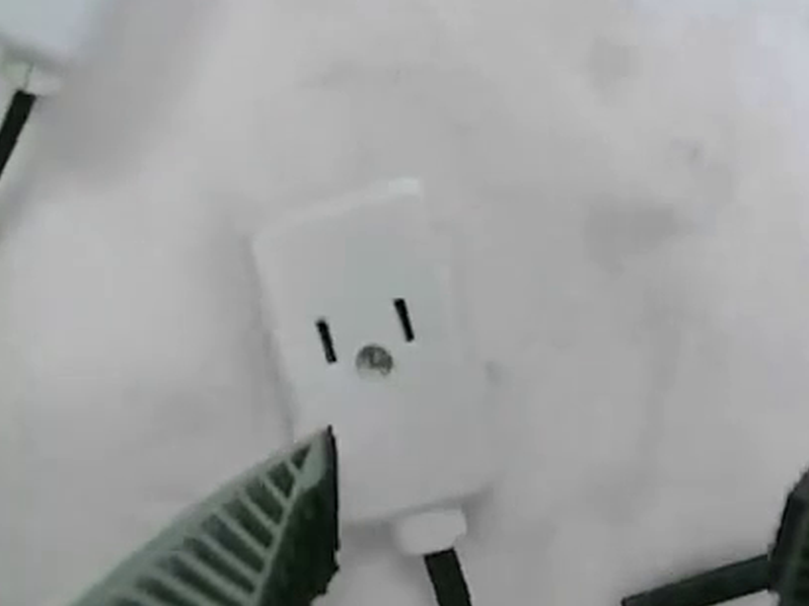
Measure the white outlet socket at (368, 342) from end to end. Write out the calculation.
True size ~ 5.1 cm
Edges: (325, 203), (420, 508)
Size in the image = sqrt((420 - 325)**2 + (508 - 203)**2) = 319 px
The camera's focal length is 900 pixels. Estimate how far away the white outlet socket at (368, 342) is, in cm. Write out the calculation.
Distance from the camera = focal length * true size / size in the image = 900 * 5.1 / 319 = 14.4 cm
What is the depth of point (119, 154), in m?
0.14
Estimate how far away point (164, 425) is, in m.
0.14
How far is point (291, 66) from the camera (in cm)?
13.1
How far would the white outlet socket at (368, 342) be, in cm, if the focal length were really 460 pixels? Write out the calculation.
Distance from the camera = focal length * true size / size in the image = 460 * 5.1 / 319 = 7.4 cm
